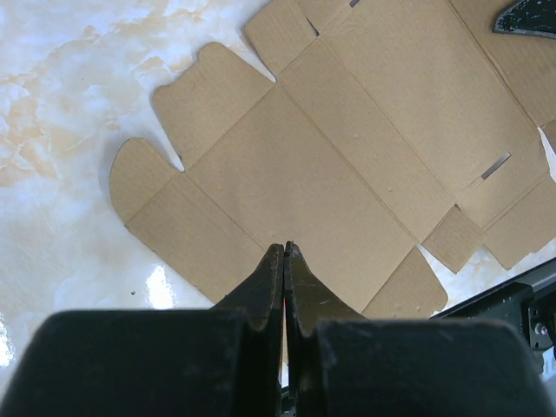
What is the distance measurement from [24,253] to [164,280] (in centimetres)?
7.9

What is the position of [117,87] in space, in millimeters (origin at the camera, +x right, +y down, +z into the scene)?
(-98, -73, 201)

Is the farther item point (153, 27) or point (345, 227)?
point (345, 227)

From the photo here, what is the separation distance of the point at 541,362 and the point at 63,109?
54.4 cm

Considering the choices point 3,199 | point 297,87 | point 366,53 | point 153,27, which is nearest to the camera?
point 3,199

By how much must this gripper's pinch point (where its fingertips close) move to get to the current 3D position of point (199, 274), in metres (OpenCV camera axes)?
(-0.058, 0.026, 0.083)

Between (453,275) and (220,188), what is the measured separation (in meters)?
0.249

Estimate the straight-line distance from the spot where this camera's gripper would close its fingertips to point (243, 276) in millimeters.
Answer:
105

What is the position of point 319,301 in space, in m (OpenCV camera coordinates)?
(0.009, 0.023, 0.084)

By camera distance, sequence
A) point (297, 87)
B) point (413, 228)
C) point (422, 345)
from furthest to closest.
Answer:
1. point (413, 228)
2. point (297, 87)
3. point (422, 345)

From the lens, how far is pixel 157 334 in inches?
1.29

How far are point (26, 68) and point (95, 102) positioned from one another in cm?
3.6

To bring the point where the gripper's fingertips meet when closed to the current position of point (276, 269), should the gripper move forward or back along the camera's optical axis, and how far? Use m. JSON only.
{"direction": "back", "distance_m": 0.039}

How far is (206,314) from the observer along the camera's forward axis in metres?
0.034

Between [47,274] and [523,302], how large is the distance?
45.4cm

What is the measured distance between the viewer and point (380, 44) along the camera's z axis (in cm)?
27.1

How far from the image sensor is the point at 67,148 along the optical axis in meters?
0.194

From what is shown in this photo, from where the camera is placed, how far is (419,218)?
304mm

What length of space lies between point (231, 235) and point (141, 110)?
0.099 metres

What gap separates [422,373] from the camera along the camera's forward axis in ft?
0.099

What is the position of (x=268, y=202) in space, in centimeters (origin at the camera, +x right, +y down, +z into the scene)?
(-1.0, -0.4, 24.7)

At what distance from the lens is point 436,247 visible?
12.49 inches

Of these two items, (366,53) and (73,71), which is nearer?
(73,71)

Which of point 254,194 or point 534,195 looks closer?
point 254,194

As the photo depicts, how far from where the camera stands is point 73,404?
29 millimetres

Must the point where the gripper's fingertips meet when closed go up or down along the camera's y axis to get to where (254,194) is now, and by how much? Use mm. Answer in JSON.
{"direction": "up", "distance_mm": 30}

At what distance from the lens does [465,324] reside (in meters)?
0.033
